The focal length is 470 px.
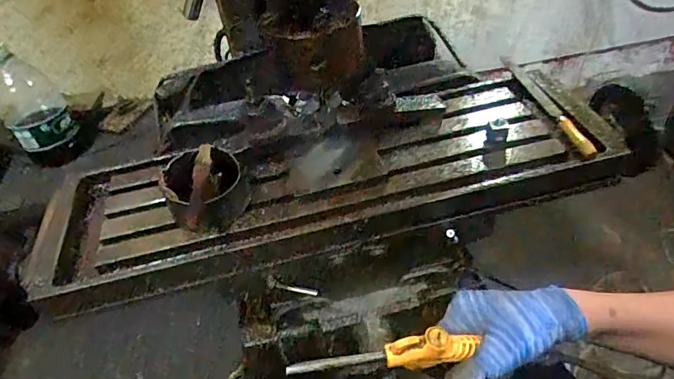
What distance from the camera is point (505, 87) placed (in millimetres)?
776

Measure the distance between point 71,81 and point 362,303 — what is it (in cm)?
167.1

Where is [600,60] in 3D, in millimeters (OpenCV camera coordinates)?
(1228, -603, 2186)

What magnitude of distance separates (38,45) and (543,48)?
2.013 m

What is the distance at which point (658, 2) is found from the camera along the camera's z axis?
203.2 centimetres

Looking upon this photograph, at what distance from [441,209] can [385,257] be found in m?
0.107

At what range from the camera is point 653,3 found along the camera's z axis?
2036 millimetres

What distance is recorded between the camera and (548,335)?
0.377 meters

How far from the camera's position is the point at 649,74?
91.11 inches

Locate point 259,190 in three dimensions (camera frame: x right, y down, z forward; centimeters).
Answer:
(-11.0, 0.1, 67.1)

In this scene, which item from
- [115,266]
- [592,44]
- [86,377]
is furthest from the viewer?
[592,44]

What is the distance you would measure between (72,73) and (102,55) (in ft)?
0.489

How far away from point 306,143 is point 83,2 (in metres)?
1.362

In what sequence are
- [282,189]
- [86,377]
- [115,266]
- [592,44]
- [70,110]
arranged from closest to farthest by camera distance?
[115,266], [282,189], [86,377], [70,110], [592,44]

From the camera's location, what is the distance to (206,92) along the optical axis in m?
0.941

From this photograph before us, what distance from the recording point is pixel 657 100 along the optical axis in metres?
2.233

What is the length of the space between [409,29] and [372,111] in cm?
24.3

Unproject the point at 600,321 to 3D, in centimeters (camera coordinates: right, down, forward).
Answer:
(22.2, 11.1, 39.3)

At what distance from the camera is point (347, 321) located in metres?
0.708

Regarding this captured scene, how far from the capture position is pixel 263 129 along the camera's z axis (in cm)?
66.8

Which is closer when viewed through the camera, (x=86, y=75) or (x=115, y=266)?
(x=115, y=266)

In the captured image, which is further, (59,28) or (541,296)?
(59,28)
